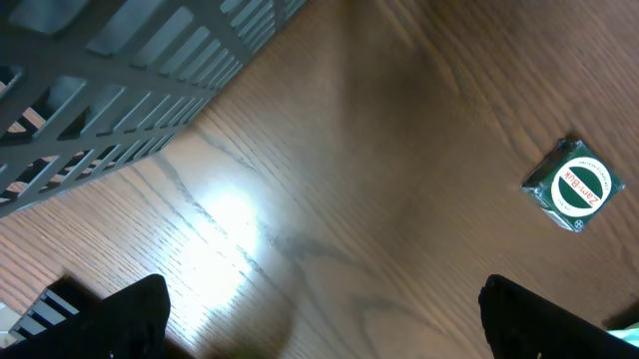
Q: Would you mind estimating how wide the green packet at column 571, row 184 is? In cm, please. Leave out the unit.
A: 6.6
